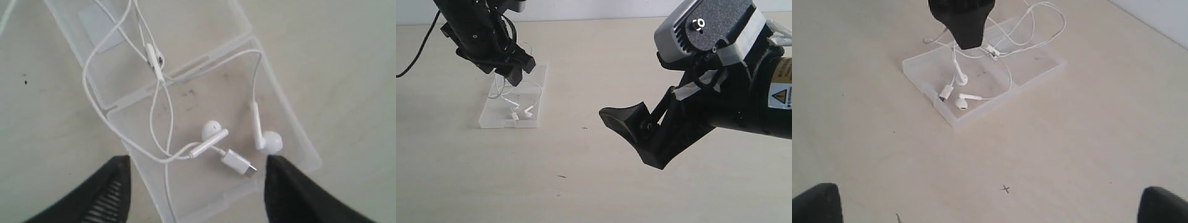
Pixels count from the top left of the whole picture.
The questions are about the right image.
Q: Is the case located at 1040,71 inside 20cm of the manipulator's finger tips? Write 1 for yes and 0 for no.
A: 0
